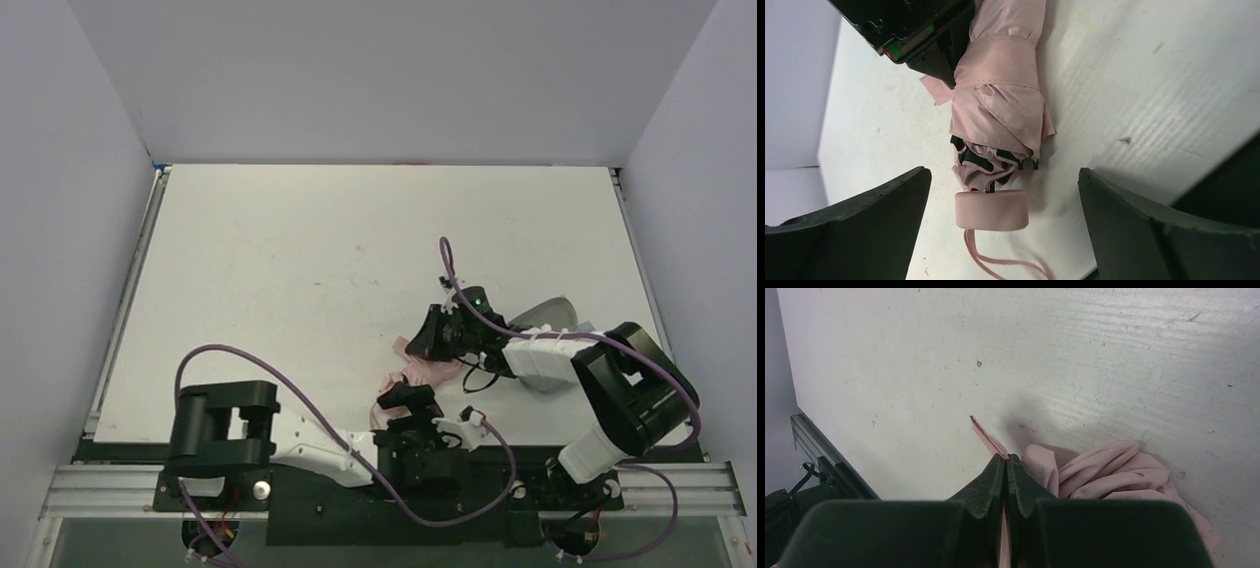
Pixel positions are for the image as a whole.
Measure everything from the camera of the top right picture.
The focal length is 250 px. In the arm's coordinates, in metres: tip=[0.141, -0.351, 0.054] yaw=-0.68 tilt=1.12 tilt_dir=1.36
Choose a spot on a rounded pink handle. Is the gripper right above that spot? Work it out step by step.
Rounded pink handle: at (991, 208)
Where the gripper would land: (1024, 170)
Gap right in the image: about -0.009 m
Gap up in the image: about -0.024 m
Image right, in the arm's axes = (cos(yaw), sin(yaw)) = (cos(-0.68), sin(-0.68)) = (0.778, -0.629)
Image up, in the arm's axes = (-sin(yaw), cos(yaw)) = (0.629, 0.778)
Move = gap right * image right + gap up * image up = -0.009 * (0.778, -0.629) + (-0.024) * (0.629, 0.778) = (-0.022, -0.013) m
Goal = tip + move = (0.141, -0.351) + (-0.022, -0.013) = (0.119, -0.364) m
Distance to move = sqrt((-0.022)^2 + (-0.013)^2) = 0.026 m
Lined up (within 0.02 m)? 0.026 >= 0.02, so no
